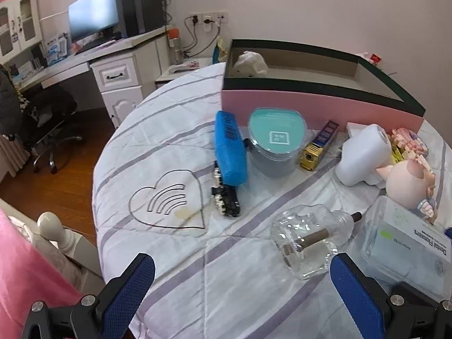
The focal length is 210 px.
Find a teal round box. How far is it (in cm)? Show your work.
Pixel: (277, 131)
Opposite edges: (251, 142), (304, 142)
Size in pixels = 304 − 251 = 53 px
Physical size ≈ 4.4 cm
Depth = focal length × physical size / size in pixels = 210 × 4.4 / 53 = 17.4 cm
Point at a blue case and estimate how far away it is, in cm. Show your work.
Pixel: (229, 145)
Opposite edges: (215, 149), (244, 147)
Size in pixels = √((244 − 215)² + (149 − 147)²) = 29 px
Physical size ≈ 2.4 cm
Depth = focal length × physical size / size in pixels = 210 × 2.4 / 29 = 17.4 cm
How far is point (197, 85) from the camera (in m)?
0.30
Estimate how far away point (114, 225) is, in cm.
15.1
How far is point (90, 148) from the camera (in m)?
1.33
